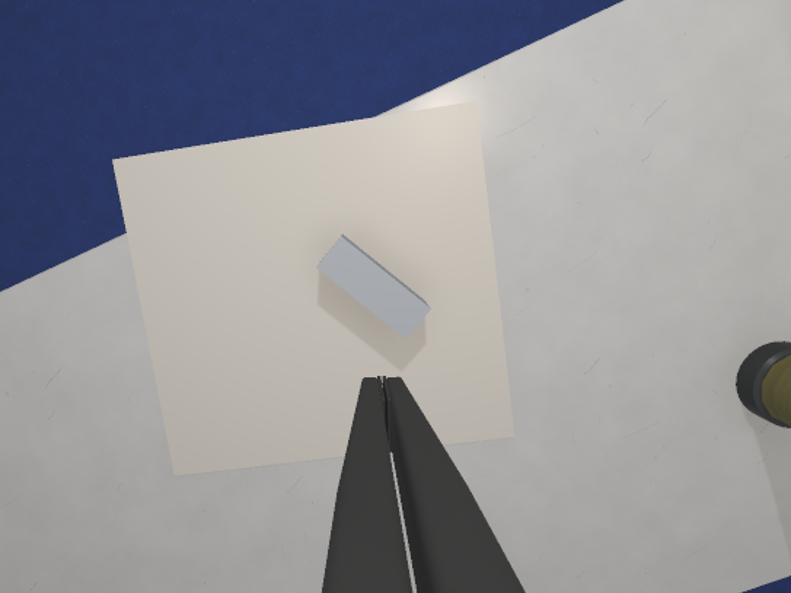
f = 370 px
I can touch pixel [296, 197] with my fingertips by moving 6.9 cm to the left, 7.0 cm up and 29.6 cm forward.
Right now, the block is 25.0 cm from the gripper tips.
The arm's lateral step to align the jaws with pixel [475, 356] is 13.4 cm to the right.
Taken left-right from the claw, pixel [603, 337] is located 27.5 cm to the right.
